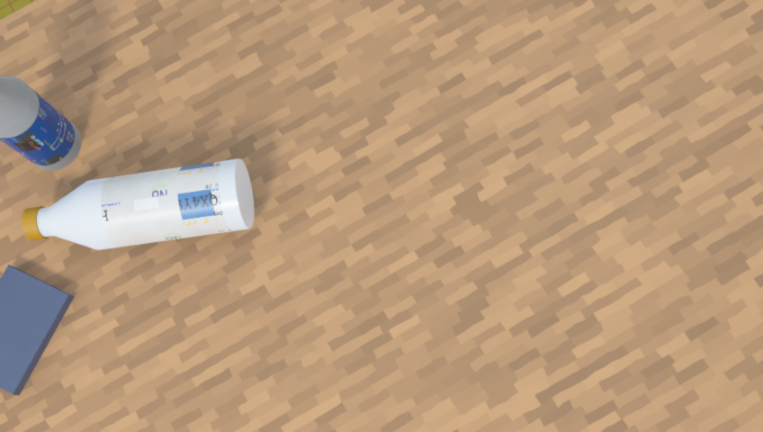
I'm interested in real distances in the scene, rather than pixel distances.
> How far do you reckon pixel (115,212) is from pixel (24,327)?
About 5.5 inches
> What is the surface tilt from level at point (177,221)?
About 51 degrees
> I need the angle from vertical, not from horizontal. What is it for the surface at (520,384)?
About 90 degrees
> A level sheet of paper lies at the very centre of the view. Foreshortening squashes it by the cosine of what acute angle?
About 18 degrees
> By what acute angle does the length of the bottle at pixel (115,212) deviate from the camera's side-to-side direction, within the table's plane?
About 6 degrees
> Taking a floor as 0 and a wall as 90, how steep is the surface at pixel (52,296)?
About 0 degrees
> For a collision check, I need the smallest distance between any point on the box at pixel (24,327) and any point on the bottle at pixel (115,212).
About 1.3 inches
